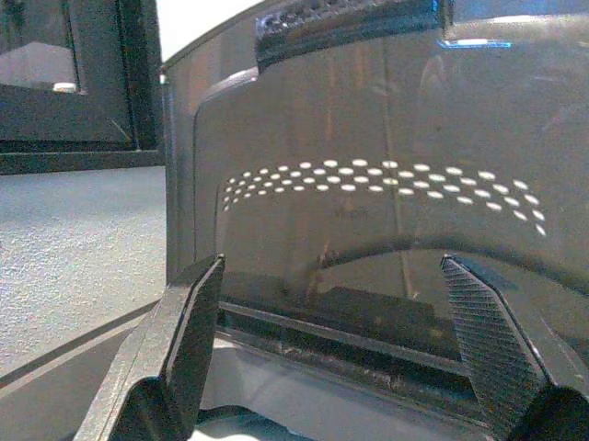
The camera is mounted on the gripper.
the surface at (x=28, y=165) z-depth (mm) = 440
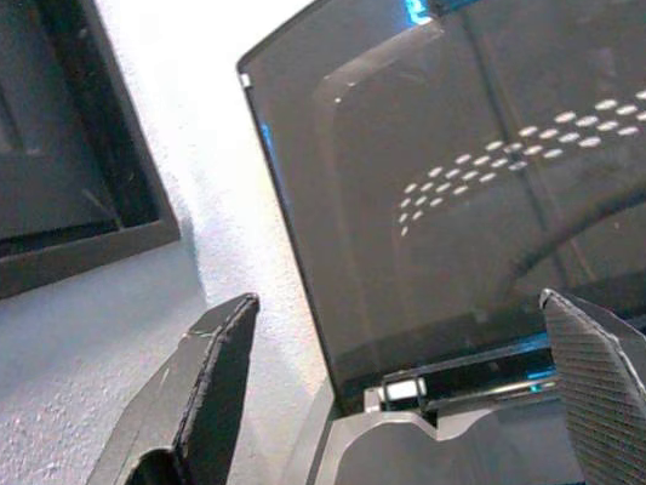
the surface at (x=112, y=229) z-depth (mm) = 478
